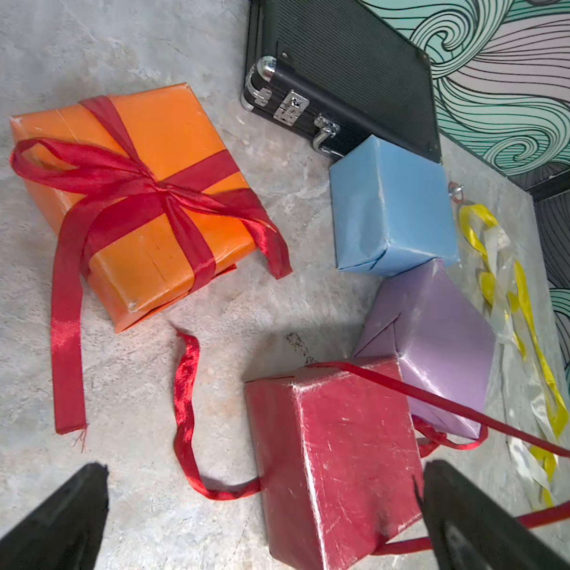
**I wonder which is closer to the gripper fingertips, the light blue box at (389,186) or the orange box at (142,276).**
The orange box.

**I'd like the distance from the camera to the glossy red box at (332,428). No need to be exact. Spell it out.**
Twenty-six centimetres.

**Where's the glossy red box at (332,428) relative to the claw, left or right?**
Right.

**Where's the tied red bow at (126,196) relative to the claw, left or right?**
Left.

